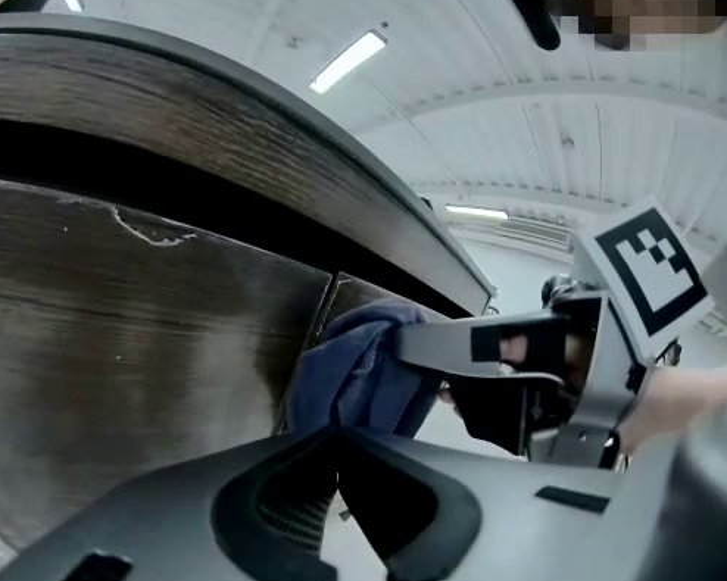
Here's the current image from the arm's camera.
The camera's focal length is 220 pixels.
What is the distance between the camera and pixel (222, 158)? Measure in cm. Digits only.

9.7

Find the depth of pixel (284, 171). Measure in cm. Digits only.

12.2

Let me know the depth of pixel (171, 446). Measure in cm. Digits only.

11.6

